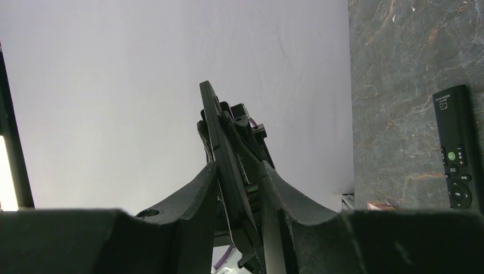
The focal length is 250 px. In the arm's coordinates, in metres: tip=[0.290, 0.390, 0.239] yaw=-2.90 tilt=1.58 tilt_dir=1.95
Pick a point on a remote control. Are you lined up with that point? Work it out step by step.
Remote control: at (456, 124)
Where the gripper would land if lowered vertically: (238, 165)
Error right in the image: about 0.093 m
Error up in the image: about -0.079 m (as if seen from straight overhead; perspective puts the point's pixel above the landing spot)
Image right, in the arm's axes = (cos(yaw), sin(yaw)) = (cos(-2.90), sin(-2.90)) = (-0.971, -0.239)
Image up, in the arm's axes = (-sin(yaw), cos(yaw)) = (0.239, -0.971)
Move = error right * image right + error up * image up = 0.093 * (-0.971, -0.239) + (-0.079) * (0.239, -0.971) = (-0.109, 0.054) m
New position = tip + move = (0.290, 0.390) + (-0.109, 0.054) = (0.181, 0.444) m
Length of the move = sqrt((-0.109)^2 + 0.054^2) = 0.122 m
Lined up (within 0.02 m)? 0.122 >= 0.02, so no
